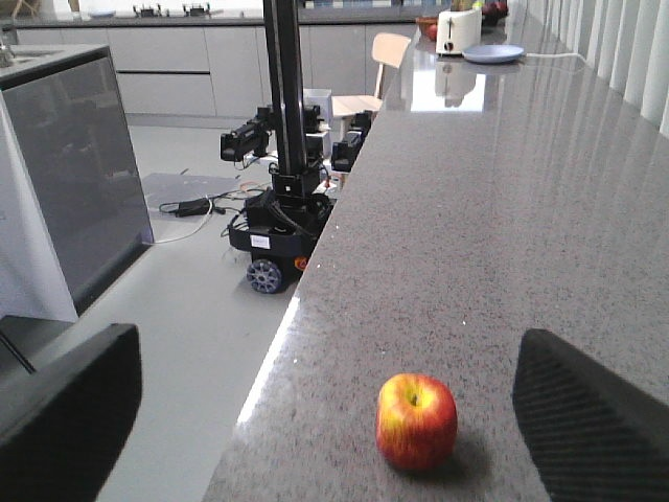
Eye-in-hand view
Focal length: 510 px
Q: How wide should I open the fingers to get around the apple (feet)?
A: 0.2 ft
Q: Out of the apple and the speckled grey countertop, which one is the farther away?
A: The speckled grey countertop
Q: What's the distance from my viewpoint to the blue plate (feet)?
A: 6.7 ft
Q: How far is the white toaster from me, looking through this camera (feet)?
A: 6.7 ft
